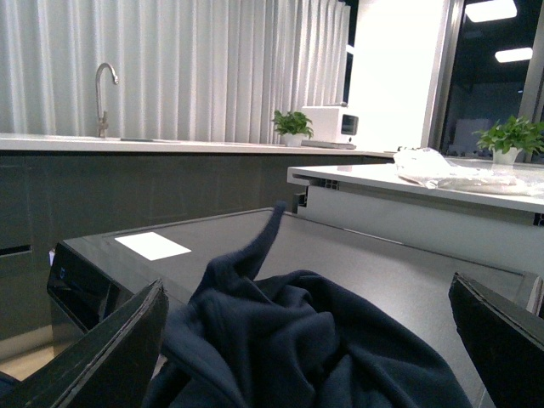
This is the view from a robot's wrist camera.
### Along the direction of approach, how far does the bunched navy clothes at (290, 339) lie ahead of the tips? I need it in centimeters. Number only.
6.5

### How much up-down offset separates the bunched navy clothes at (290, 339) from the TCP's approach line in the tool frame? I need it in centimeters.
10.6 down

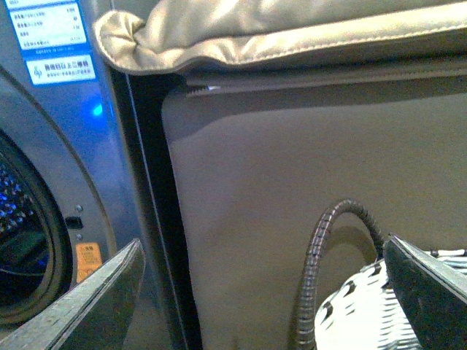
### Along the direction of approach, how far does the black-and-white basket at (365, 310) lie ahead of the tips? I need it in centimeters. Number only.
9.5

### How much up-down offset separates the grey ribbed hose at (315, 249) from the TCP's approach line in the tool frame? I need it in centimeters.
7.0 down

